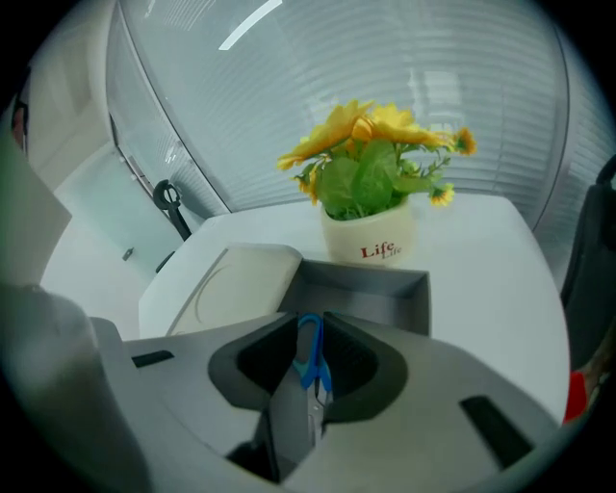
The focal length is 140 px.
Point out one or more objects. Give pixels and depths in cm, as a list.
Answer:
- dark grey open container (371, 288): 14.2 cm

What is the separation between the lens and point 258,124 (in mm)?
290

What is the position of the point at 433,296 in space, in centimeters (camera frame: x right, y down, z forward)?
(13.5, 5.6, 12.4)

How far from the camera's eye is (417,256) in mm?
161

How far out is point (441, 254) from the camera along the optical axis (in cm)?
14.8

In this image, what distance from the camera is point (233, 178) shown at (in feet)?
1.512

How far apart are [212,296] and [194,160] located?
610mm

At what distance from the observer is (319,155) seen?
0.102 metres

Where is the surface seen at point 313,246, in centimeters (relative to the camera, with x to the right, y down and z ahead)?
(0.8, 0.2, 25.6)

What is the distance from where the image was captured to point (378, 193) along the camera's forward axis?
11.6 cm

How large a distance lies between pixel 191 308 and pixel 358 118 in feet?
0.851

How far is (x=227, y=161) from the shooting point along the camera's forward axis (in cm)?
40.9

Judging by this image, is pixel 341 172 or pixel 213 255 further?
pixel 213 255

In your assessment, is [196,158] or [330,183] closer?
[330,183]

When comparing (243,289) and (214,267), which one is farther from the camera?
(214,267)

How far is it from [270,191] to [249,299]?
39.1 centimetres

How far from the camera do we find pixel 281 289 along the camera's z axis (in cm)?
12.0

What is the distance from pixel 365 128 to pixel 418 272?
121 mm
